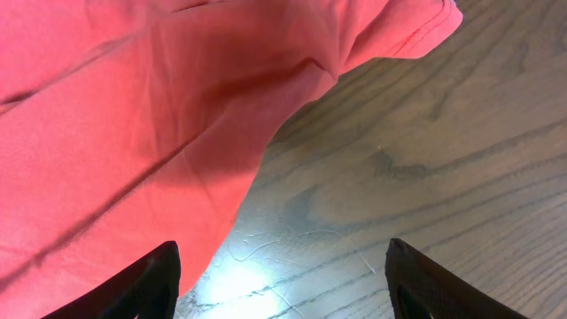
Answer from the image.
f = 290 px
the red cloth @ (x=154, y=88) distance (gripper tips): 156mm
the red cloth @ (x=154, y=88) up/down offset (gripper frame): up 33mm
